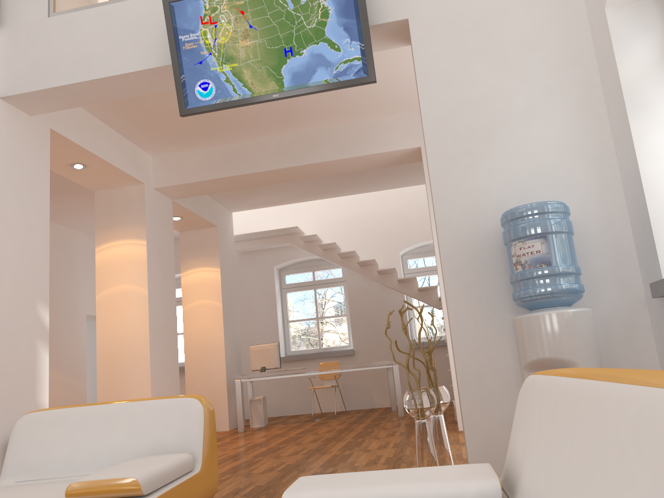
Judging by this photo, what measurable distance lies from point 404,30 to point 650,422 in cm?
379

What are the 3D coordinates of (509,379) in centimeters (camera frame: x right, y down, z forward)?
(104, 76, 337)

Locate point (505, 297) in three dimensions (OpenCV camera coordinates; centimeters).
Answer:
(104, 29, 346)

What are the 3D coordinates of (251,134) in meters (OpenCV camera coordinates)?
(-0.91, -1.30, 6.52)

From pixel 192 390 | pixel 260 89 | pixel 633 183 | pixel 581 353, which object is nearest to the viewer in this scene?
pixel 581 353

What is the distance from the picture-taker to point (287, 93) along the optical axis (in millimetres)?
3895

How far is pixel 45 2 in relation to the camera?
4.51 metres

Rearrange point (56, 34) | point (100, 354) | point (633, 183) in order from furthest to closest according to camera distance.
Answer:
point (100, 354) → point (56, 34) → point (633, 183)

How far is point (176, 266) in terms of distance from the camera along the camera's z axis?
1084cm

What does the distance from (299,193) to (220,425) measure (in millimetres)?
3594

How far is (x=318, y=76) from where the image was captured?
386cm

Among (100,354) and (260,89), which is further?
(100,354)

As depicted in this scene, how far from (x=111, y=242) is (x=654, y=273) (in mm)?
5457

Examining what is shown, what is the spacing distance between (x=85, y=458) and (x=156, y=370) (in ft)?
12.8

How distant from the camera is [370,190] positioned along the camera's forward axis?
9.06 metres

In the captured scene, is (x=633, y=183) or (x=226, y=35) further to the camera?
(x=226, y=35)

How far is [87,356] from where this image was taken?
1045 cm

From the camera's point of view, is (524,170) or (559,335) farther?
(524,170)

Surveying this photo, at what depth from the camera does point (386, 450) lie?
16.0 ft

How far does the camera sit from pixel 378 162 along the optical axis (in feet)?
21.8

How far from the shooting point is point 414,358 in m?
3.54

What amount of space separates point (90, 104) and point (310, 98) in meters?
2.10

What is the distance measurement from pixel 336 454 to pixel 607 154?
3.19 meters
